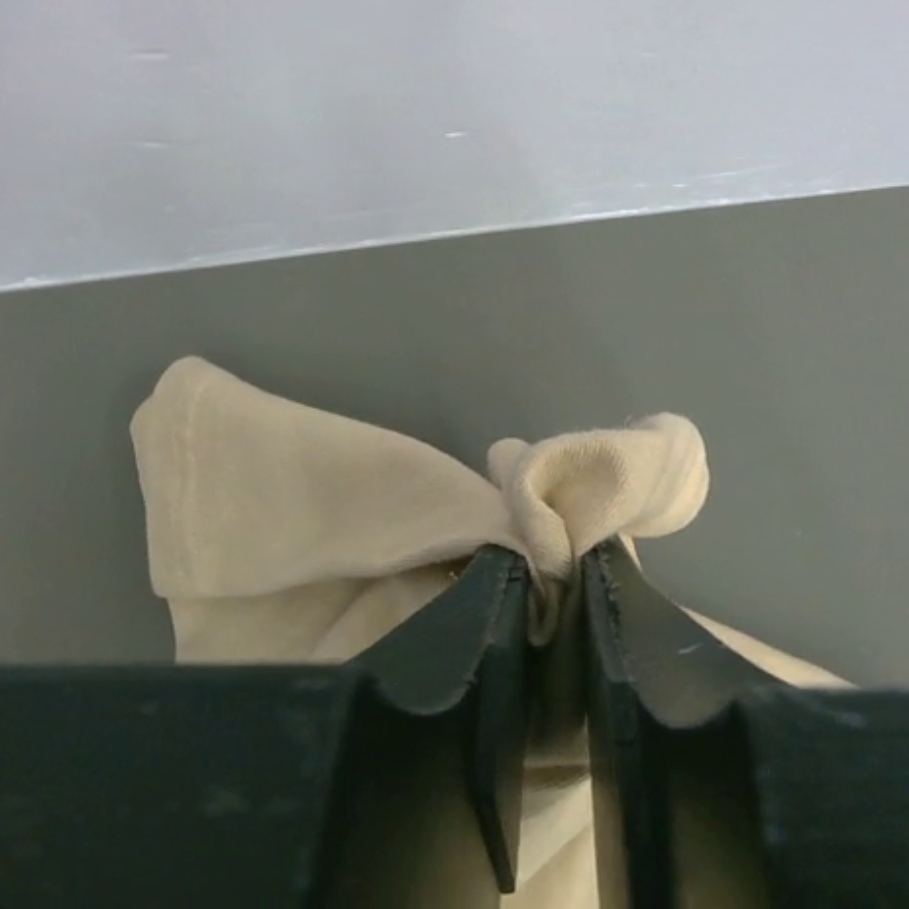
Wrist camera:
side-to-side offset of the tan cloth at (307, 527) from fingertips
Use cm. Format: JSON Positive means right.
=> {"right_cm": -6.9}
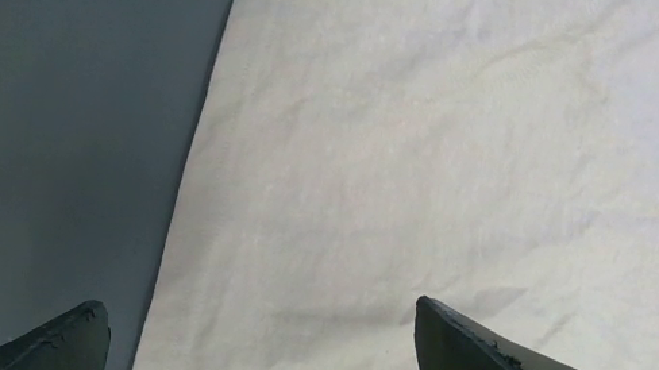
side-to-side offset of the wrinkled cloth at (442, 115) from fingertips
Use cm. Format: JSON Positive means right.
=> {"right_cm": 9.5}
